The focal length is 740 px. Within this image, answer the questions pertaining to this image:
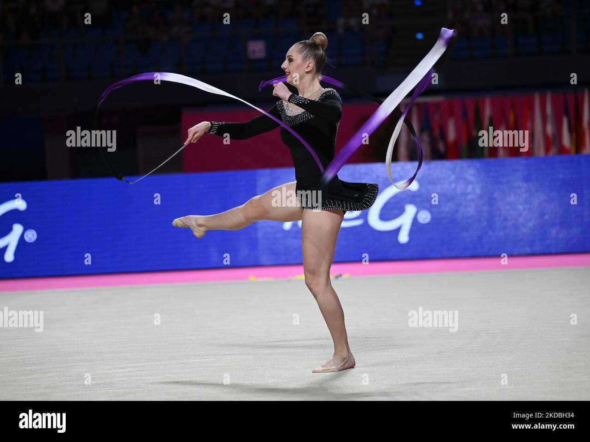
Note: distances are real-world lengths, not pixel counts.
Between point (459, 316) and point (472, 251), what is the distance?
4.49 metres

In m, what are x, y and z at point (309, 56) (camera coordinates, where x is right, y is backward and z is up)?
(0.08, -4.10, 0.92)

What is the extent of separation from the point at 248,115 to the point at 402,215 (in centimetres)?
552

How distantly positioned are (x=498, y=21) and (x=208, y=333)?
11453 mm

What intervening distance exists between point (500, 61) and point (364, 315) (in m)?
9.48

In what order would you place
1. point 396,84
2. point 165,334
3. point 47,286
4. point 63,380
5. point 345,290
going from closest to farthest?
point 63,380, point 165,334, point 345,290, point 47,286, point 396,84

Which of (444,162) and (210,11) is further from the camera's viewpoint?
(210,11)

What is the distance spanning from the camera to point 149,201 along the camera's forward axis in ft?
33.6

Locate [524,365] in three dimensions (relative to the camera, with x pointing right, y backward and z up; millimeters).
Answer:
(1250, -4013, -788)

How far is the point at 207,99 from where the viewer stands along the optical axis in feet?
49.0

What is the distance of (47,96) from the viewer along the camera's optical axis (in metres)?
14.8

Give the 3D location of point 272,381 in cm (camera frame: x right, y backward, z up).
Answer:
(-12, -390, -85)

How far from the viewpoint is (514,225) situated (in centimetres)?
1018

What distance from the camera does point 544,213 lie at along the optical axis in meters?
10.2

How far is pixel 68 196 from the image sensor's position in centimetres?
1039

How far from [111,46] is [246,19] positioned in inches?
116

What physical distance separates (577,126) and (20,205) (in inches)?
408

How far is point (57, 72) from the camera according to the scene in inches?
605

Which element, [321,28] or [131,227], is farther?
[321,28]

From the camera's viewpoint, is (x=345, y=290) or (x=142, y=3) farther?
(x=142, y=3)

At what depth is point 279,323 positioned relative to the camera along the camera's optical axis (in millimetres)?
5973

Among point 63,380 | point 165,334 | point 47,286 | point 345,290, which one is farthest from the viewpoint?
point 47,286

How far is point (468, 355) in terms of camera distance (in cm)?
439
